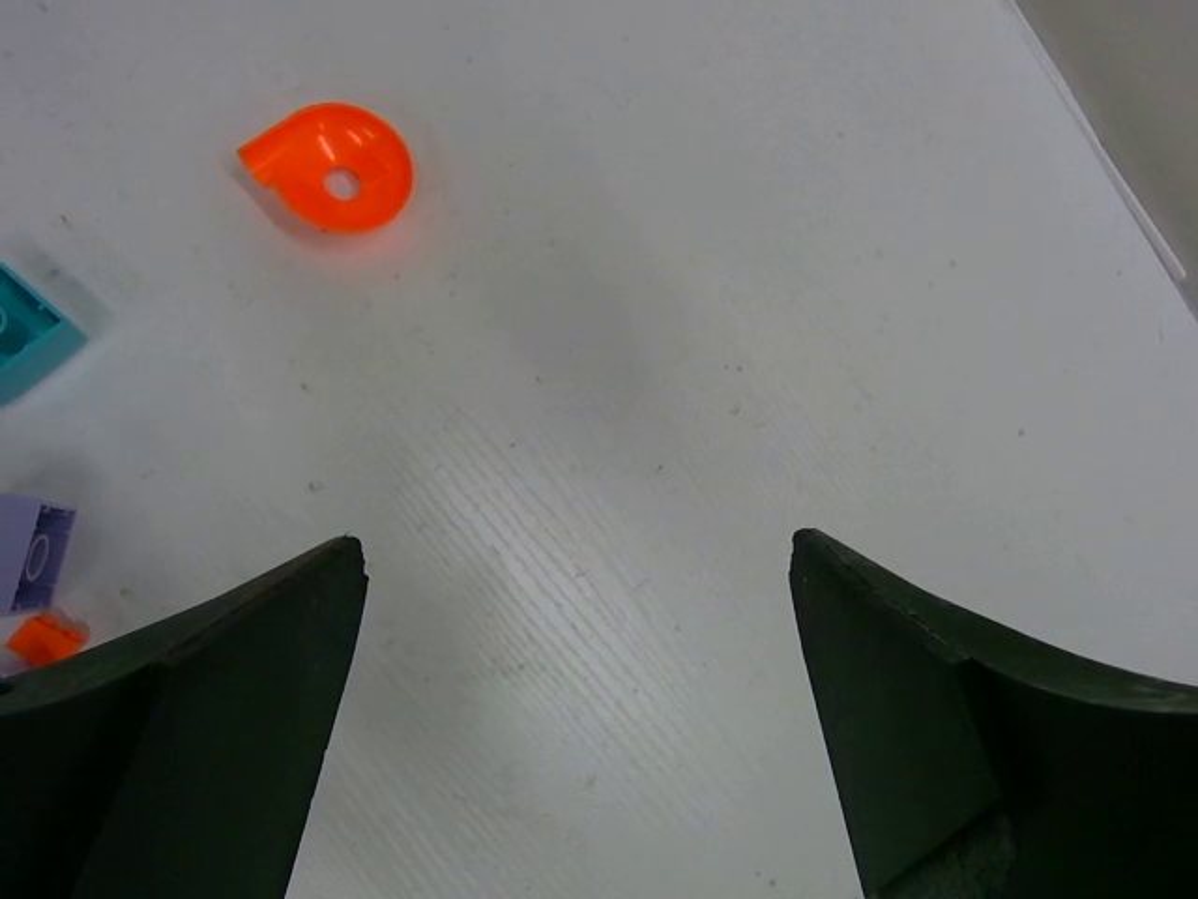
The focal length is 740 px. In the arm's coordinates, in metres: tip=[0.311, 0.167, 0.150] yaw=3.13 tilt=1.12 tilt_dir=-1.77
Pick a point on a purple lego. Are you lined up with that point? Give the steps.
Purple lego: at (34, 529)
Going straight down, the gripper lands at: (461, 580)
Gap right in the image ≈ -0.121 m
Gap up in the image ≈ 0.011 m
Image right, in the arm's axes = (cos(yaw), sin(yaw)) = (cos(3.13), sin(3.13)) = (-1.000, 0.012)
Image up, in the arm's axes = (-sin(yaw), cos(yaw)) = (-0.012, -1.000)
Move = gap right * image right + gap up * image up = -0.121 * (-1.000, 0.012) + 0.011 * (-0.012, -1.000) = (0.121, -0.012) m
New position = tip + move = (0.311, 0.167) + (0.121, -0.012) = (0.432, 0.155) m
Distance to move = sqrt(0.121^2 + (-0.012)^2) = 0.122 m
Lined up (within 0.02 m)? 0.122 >= 0.02, so no
